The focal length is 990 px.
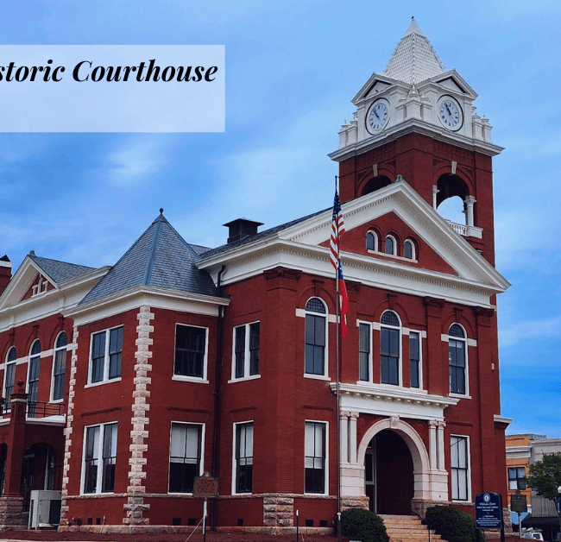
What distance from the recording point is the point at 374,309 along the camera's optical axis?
39250 millimetres

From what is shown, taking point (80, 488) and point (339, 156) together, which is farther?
point (339, 156)

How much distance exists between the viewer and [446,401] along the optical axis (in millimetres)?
39750

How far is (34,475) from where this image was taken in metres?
44.8

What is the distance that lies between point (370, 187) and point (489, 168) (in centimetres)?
656

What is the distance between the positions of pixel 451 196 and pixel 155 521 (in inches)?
1082

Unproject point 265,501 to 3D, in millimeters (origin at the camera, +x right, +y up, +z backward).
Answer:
(-534, -8125, -35094)

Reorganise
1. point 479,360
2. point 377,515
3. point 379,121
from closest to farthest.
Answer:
point 377,515 → point 479,360 → point 379,121

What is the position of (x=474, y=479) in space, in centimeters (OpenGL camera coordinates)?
(794, -854, -4072)

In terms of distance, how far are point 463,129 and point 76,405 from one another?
2562cm

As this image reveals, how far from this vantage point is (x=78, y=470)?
3903 cm

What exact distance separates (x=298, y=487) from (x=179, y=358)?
22.4ft

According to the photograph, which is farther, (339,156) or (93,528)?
(339,156)

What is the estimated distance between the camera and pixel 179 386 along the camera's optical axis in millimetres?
37656

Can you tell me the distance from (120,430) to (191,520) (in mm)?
4251

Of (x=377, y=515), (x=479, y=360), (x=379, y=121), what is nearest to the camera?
(x=377, y=515)

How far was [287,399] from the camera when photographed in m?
35.8

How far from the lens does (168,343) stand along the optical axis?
37.7m

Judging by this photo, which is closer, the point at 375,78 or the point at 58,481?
the point at 58,481

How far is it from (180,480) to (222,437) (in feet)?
7.48

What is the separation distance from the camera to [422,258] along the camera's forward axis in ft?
136

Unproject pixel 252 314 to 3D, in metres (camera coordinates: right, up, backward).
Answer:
(-1.07, -1.66, -37.84)

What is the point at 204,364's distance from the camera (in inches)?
1522
